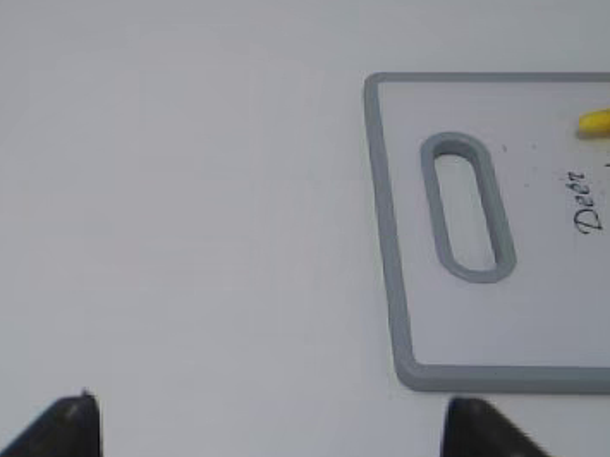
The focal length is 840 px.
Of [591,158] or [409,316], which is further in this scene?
[591,158]

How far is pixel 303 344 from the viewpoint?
1.345 feet

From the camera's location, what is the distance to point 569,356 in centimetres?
40.6

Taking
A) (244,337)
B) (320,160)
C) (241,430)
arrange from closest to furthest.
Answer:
1. (241,430)
2. (244,337)
3. (320,160)

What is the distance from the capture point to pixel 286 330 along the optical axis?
415mm

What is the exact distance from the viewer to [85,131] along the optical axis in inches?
19.97

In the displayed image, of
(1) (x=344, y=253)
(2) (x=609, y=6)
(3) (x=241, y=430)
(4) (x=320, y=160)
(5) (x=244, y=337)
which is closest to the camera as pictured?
(3) (x=241, y=430)

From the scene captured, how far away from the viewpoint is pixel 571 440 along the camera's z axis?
0.383m

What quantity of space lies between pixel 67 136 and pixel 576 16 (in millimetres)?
356

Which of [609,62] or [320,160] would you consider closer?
[320,160]

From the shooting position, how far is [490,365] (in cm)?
40.1

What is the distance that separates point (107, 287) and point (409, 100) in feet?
0.733

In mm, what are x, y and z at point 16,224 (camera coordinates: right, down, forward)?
(-158, -2, 455)

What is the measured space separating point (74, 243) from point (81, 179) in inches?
1.91

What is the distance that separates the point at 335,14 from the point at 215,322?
0.274 m

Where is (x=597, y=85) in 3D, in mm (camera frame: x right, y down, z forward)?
(182, -90, 544)

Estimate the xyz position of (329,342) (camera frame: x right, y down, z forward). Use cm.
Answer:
(1.2, 5.6, 41.1)

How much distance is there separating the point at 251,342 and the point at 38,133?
0.660 ft

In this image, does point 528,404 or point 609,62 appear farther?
point 609,62

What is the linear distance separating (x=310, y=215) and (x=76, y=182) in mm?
136

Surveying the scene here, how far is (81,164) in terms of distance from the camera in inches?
19.20

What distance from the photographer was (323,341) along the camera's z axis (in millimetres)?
412

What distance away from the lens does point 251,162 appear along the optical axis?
494mm
